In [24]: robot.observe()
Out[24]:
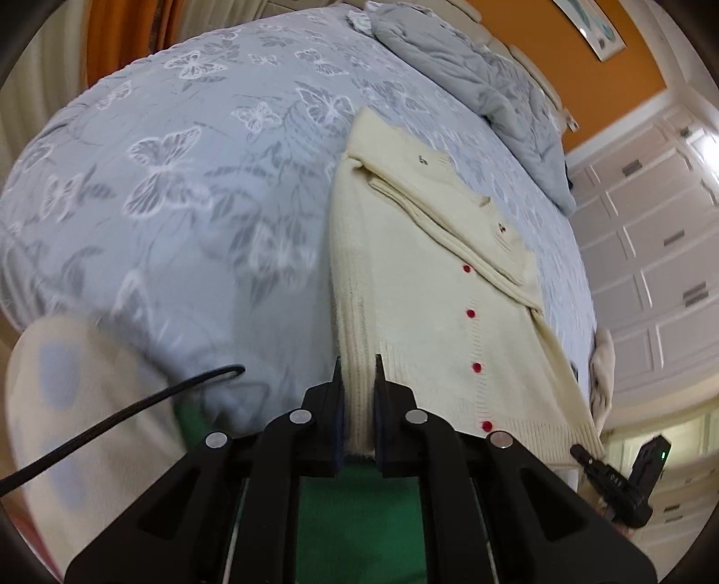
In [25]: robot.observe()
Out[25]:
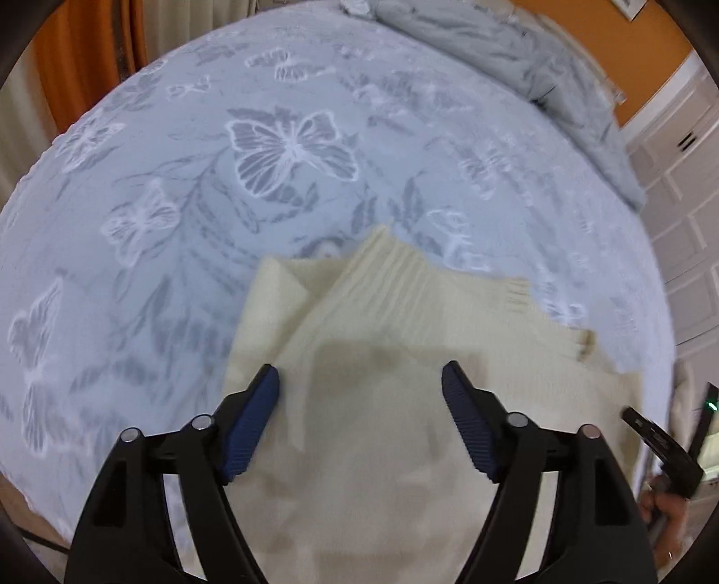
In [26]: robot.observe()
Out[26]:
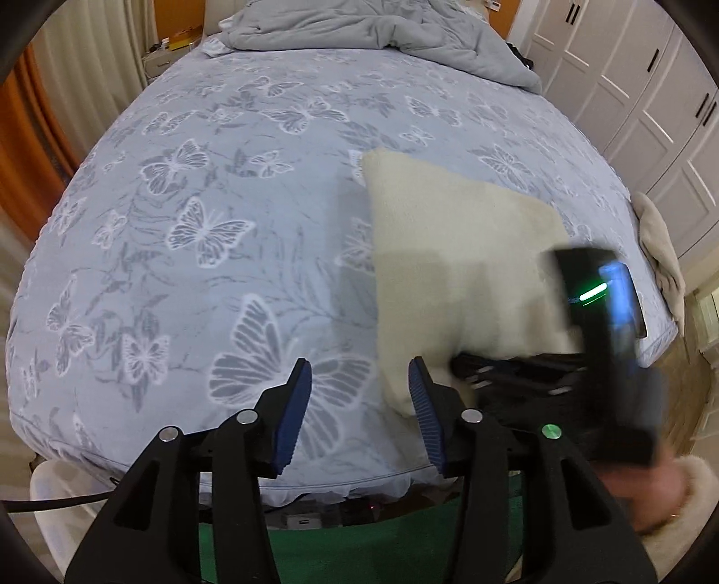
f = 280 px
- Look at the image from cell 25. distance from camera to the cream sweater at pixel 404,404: 0.144 m
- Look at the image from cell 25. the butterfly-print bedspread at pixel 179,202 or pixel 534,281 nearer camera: the butterfly-print bedspread at pixel 179,202
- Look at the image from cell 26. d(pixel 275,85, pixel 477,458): 0.705 m
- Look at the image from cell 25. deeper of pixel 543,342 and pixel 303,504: pixel 543,342
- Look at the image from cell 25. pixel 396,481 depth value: 0.129 m
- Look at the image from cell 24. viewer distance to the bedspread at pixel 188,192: 0.220 m
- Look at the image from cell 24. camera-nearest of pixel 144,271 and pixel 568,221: pixel 144,271
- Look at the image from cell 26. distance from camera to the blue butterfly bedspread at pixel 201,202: 0.299 m
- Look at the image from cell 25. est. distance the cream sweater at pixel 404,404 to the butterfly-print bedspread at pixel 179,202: 0.203 m
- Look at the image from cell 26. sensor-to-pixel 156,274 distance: 0.250 m
